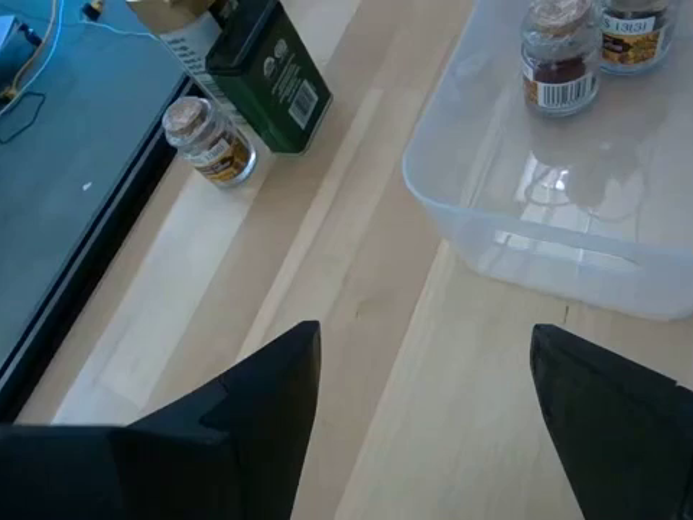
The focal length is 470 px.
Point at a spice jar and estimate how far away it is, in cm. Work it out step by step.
Location: (562, 36)
Endpoints: (523, 57), (599, 57)
Span in the image = 599 - 523 = 76 px
True span: about 4.0 cm
Depth = focal length * true span / span in the image = 470 * 4.0 / 76 = 24.7 cm
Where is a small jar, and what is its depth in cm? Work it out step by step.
Location: (638, 20)
Endpoints: (604, 37), (672, 37)
Span in the image = 672 - 604 = 68 px
True span: about 3.6 cm
Depth = focal length * true span / span in the image = 470 * 3.6 / 68 = 24.9 cm
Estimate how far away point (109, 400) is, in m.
0.300
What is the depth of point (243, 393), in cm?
7.0
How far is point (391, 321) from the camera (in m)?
0.259
